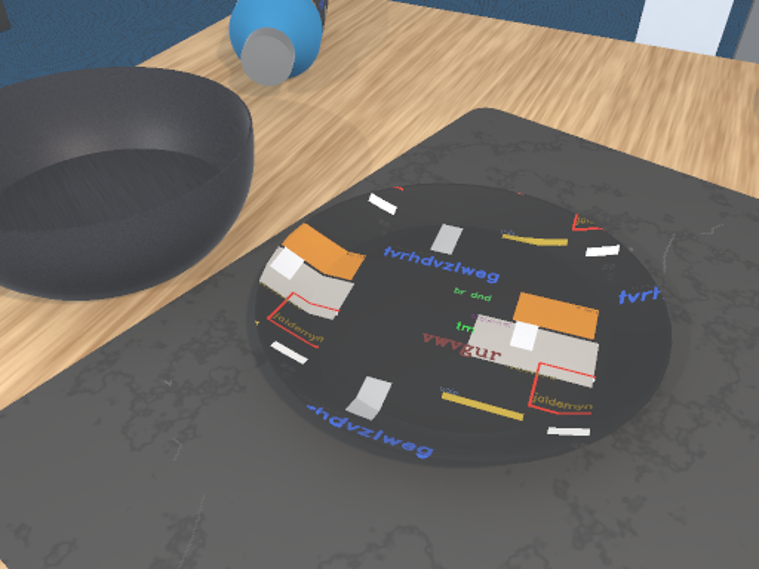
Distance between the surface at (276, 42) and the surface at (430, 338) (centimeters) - 22 cm
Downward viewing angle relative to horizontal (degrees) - 41 deg
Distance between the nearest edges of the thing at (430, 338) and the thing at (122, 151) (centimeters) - 2 cm
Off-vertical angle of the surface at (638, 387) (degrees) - 60 deg
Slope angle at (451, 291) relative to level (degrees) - 0 deg
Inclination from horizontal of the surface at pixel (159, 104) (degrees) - 79 deg
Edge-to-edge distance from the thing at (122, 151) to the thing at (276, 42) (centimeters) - 6 cm
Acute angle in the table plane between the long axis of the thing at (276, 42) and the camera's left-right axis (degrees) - 90 deg
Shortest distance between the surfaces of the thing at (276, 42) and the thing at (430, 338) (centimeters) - 13 cm
